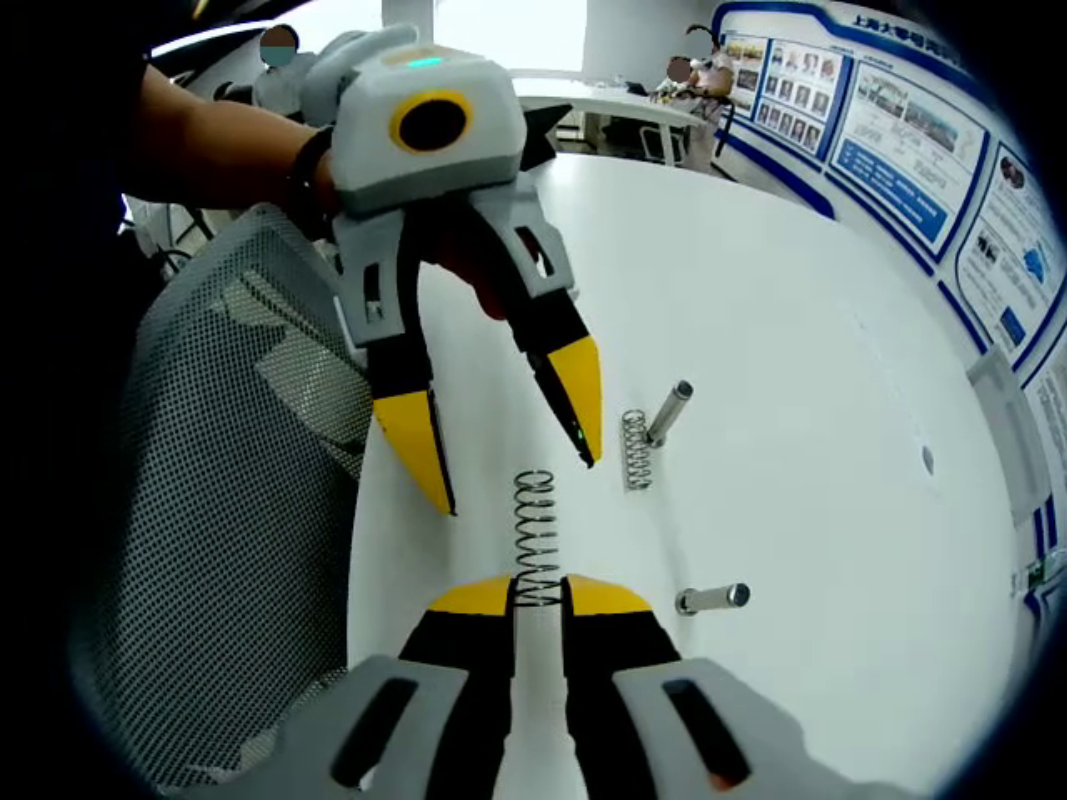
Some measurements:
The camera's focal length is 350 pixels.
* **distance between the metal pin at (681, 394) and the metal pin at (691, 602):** 0.11 m.
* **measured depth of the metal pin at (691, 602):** 0.16 m.
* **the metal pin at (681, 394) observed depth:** 0.18 m.
